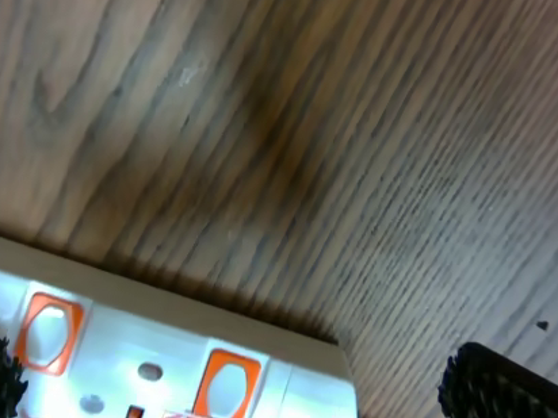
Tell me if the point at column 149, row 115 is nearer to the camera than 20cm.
Yes.
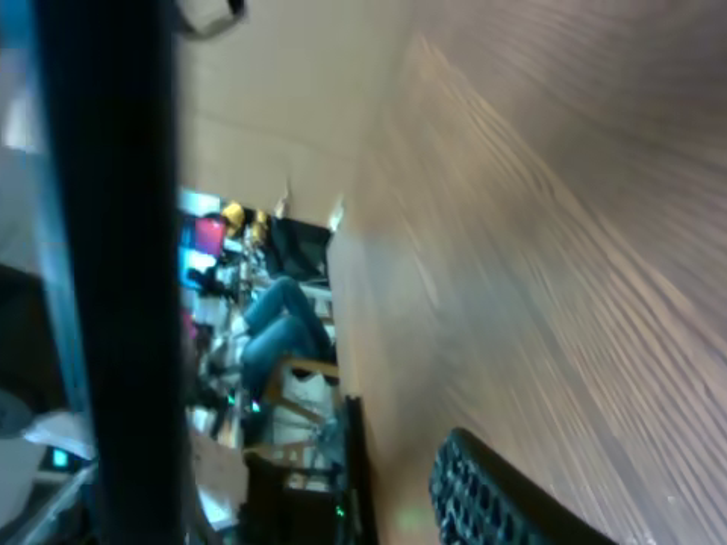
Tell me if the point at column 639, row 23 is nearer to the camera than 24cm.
No.
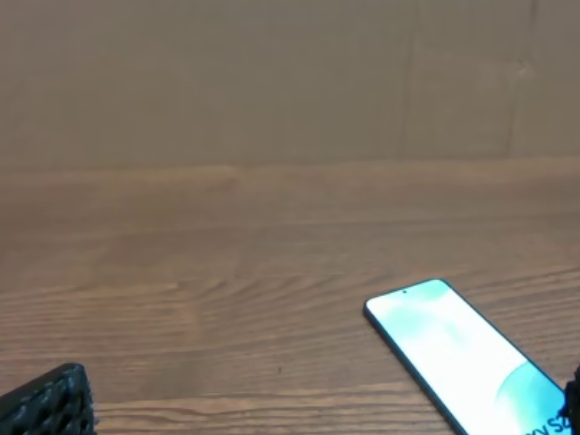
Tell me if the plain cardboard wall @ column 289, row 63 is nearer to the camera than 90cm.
Yes.
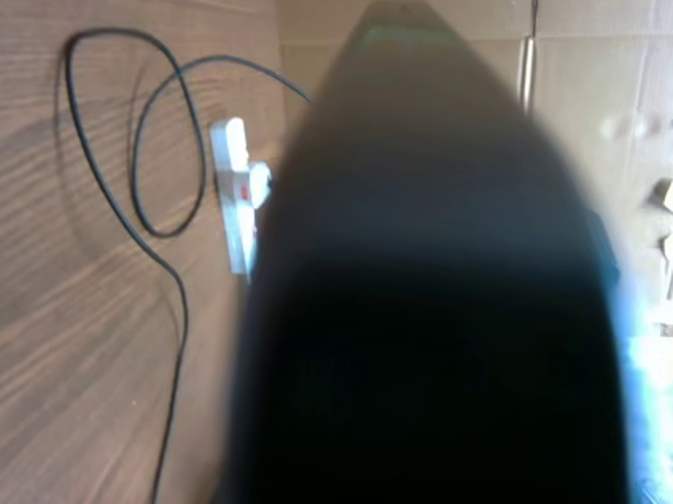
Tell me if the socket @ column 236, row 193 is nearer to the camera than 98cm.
Yes.
